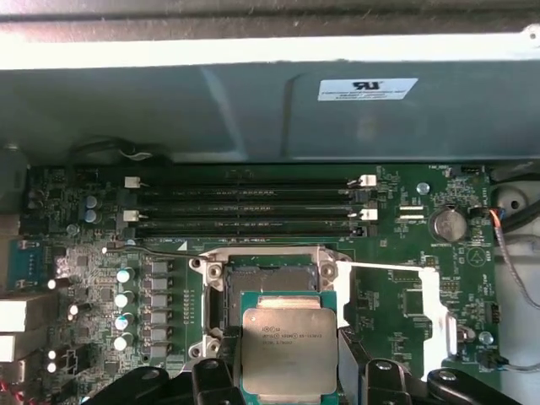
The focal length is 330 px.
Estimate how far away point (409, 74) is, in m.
0.099
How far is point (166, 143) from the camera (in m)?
0.185
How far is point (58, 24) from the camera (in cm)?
7.1
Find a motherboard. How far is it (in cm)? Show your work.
Pixel: (150, 256)
Opposite edges: (7, 286), (494, 282)
Apparent span = √((494 - 7)² + (286 - 282)²) = 487 px
Physical span ≈ 30.4 cm
Distance = focal length × physical span / apparent span = 330 × 30.4 / 487 = 20.6 cm
